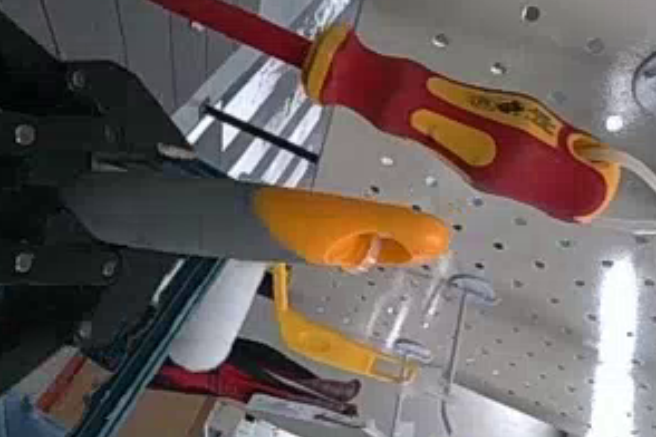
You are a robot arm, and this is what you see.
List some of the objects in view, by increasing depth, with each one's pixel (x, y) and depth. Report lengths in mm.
- yellow plastic tool: [322, 344]; 301 mm
- metal pegboard hook: [474, 288]; 356 mm

